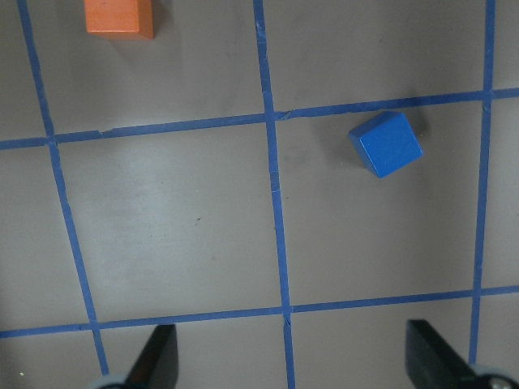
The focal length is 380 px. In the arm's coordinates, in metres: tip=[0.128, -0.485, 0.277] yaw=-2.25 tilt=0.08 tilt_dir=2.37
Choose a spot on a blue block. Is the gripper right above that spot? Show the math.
Blue block: pixel (386, 145)
Going straight down, the gripper lands at: (273, 199)
Gap right in the picture ~ 0.110 m
Gap up in the picture ~ 0.062 m
Picture right, in the arm's axes = (cos(yaw), sin(yaw)) = (cos(-2.25), sin(-2.25)) = (-0.628, -0.778)
Picture up, in the arm's axes = (-sin(yaw), cos(yaw)) = (0.778, -0.628)
Move = gap right * picture right + gap up * picture up = 0.110 * (-0.628, -0.778) + 0.062 * (0.778, -0.628) = (-0.021, -0.125) m
Target = tip + move = (0.128, -0.485) + (-0.021, -0.125) = (0.107, -0.610) m
Length of the move = sqrt((-0.021)**2 + (-0.125)**2) = 0.127 m
Lined up (within 0.02 m)? 0.127 >= 0.02, so no
